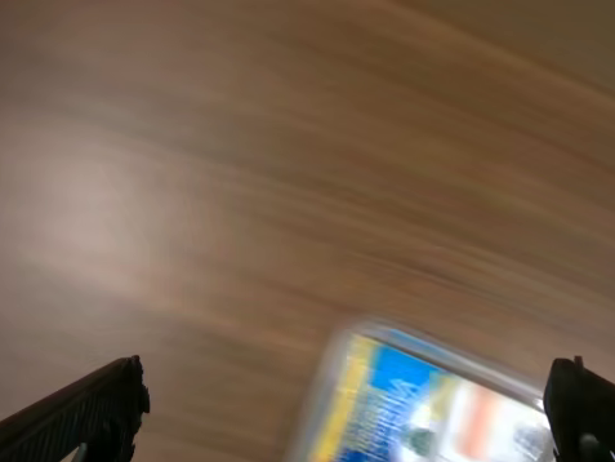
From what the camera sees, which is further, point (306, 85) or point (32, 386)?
point (306, 85)

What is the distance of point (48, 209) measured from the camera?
0.368m

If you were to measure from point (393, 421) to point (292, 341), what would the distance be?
0.352ft

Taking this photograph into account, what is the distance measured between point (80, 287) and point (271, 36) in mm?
293

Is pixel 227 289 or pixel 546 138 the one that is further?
pixel 546 138

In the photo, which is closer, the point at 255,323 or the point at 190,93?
the point at 255,323

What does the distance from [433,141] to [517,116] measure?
0.106 metres

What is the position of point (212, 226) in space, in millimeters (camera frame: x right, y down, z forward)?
(-82, -4, 375)

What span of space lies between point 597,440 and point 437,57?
44.4cm

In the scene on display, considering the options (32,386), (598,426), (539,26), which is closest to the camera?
(598,426)

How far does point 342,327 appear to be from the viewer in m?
0.362

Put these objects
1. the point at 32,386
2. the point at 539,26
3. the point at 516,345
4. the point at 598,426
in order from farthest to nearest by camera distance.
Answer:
the point at 539,26
the point at 516,345
the point at 32,386
the point at 598,426

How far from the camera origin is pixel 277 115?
0.409 meters

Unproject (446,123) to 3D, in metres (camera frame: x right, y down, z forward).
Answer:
(0.145, -0.112, 0.424)

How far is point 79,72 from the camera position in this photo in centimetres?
40.2

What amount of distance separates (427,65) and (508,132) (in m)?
0.113

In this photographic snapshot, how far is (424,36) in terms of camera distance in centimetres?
44.9

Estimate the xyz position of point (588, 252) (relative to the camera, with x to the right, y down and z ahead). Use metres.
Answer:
(0.288, 0.022, 0.401)

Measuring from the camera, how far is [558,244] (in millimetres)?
400

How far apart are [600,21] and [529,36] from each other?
6.6 centimetres

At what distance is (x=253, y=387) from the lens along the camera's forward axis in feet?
1.129

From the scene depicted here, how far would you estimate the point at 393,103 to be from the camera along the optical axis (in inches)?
16.71

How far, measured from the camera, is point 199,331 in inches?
13.85
